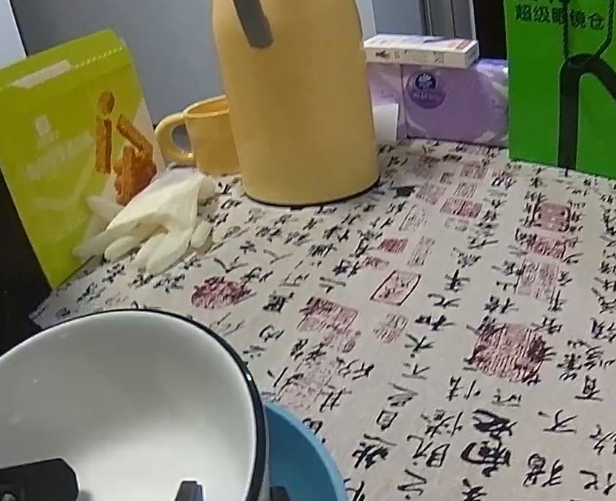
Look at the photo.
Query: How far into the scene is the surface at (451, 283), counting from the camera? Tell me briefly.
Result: Looks like 404 mm.
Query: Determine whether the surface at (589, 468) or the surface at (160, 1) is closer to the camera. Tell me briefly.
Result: That's the surface at (589, 468).
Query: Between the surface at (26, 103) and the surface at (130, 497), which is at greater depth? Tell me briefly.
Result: The surface at (26, 103) is further.
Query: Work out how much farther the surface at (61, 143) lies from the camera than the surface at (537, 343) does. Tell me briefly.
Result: The gap is 136 mm.
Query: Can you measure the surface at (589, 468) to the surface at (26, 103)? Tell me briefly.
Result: Close to 498 mm.
